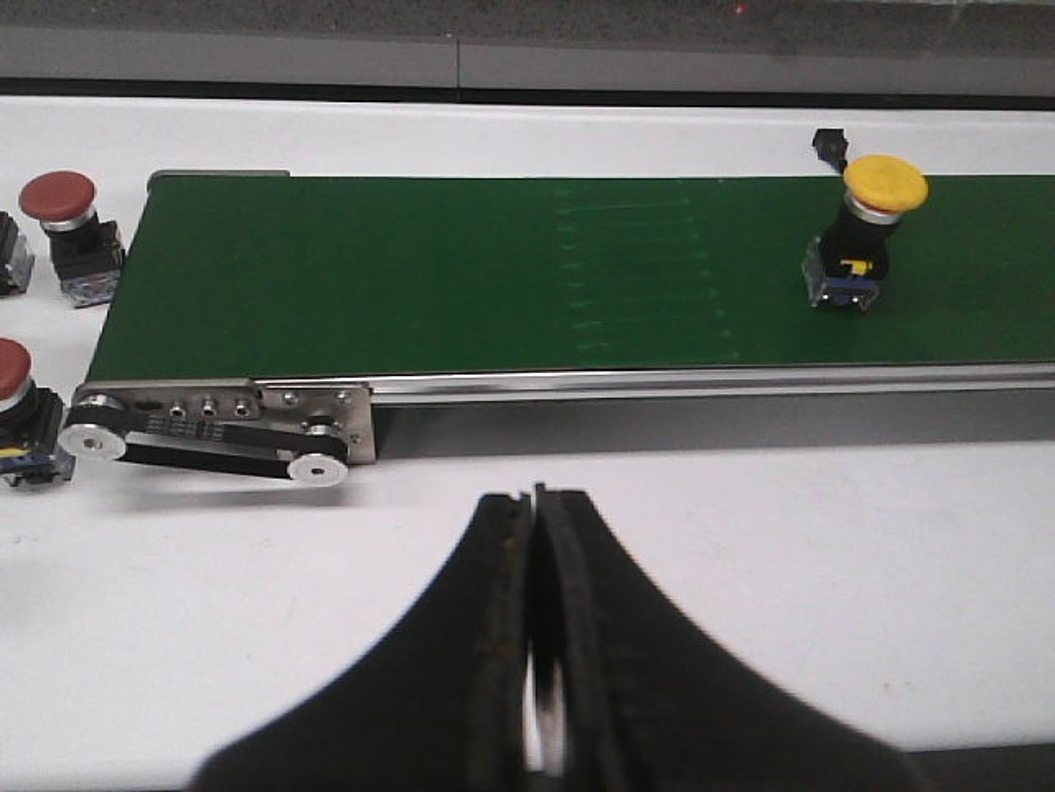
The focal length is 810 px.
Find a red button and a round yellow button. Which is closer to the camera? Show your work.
Red button: pixel (56, 197), depth ≈ 44.0 cm
Round yellow button: pixel (884, 182), depth ≈ 37.8 cm
Depths: 37.8 < 44.0
Answer: round yellow button
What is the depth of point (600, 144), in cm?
62.5
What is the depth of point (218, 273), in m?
0.419
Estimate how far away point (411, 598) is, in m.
0.386
